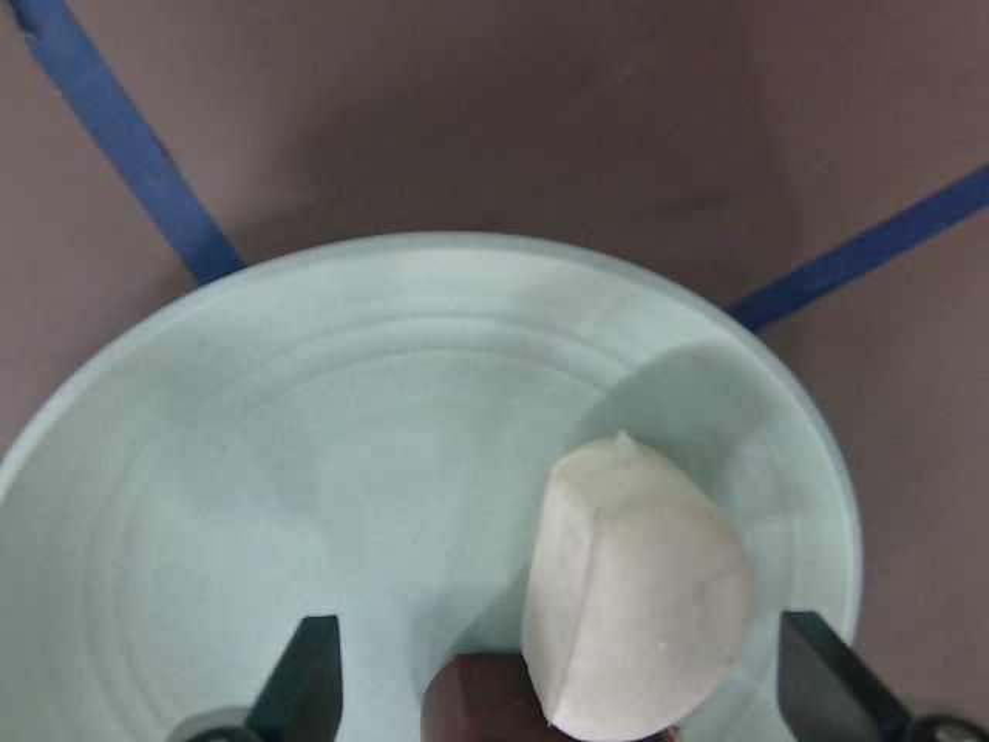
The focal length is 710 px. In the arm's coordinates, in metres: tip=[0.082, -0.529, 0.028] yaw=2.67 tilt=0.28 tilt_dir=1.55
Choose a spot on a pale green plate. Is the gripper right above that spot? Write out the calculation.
Pale green plate: pixel (331, 433)
Where the gripper would land: (554, 630)
Error right in the picture: about -0.047 m
Error up in the picture: about 0.042 m
Picture right, in the arm's axes = (cos(yaw), sin(yaw)) = (cos(2.67), sin(2.67)) = (-0.891, 0.454)
Picture up, in the arm's axes = (-sin(yaw), cos(yaw)) = (-0.454, -0.891)
Move = error right * picture right + error up * picture up = -0.047 * (-0.891, 0.454) + 0.042 * (-0.454, -0.891) = (0.023, -0.059) m
Target = tip + move = (0.082, -0.529) + (0.023, -0.059) = (0.105, -0.588) m
Distance to move = sqrt(0.023^2 + (-0.059)^2) = 0.063 m
Lined up (within 0.02 m)? 0.063 >= 0.02, so no
